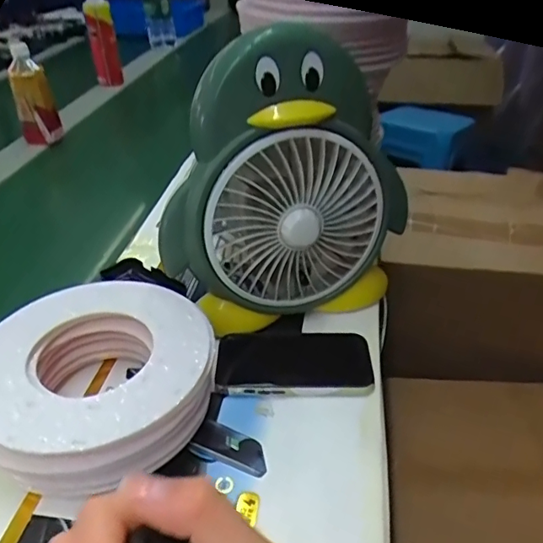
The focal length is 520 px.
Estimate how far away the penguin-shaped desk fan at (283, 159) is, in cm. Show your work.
Edge pixels: (261, 27), (261, 328)
True span: about 30.3 cm
Span in the image = 328 - 27 = 301 px
Distance = focal length * true span / span in the image = 520 * 30.3 / 301 = 52.3 cm
